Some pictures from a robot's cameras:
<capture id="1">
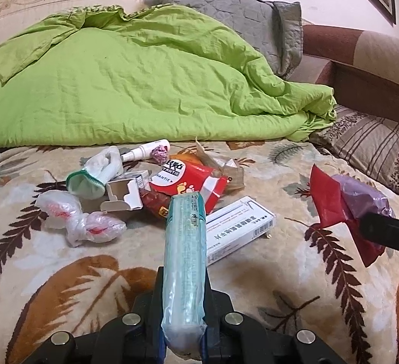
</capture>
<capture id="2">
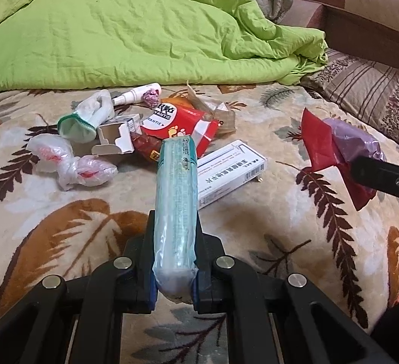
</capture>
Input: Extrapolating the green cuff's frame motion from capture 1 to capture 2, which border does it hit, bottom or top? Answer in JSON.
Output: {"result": "top"}
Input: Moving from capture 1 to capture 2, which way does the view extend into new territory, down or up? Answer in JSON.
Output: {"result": "down"}
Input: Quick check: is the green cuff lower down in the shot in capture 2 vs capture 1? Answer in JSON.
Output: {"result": "no"}
